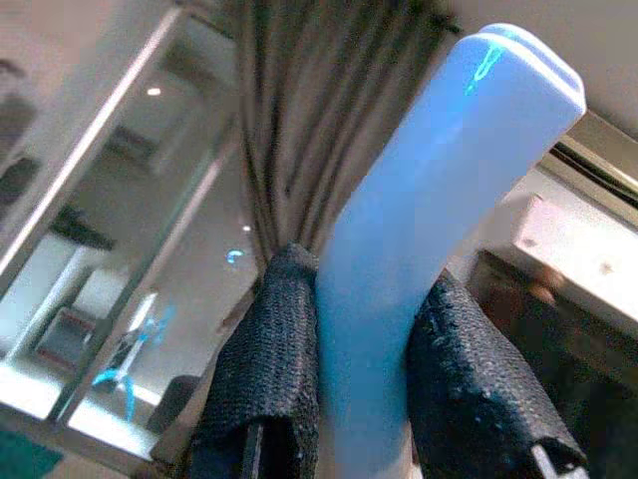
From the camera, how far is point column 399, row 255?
That's 0.070 m.
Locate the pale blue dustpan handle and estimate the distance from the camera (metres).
column 428, row 230, 0.070 m
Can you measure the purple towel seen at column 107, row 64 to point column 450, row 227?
I'd need a view that shows the purple towel, and this one doesn't.
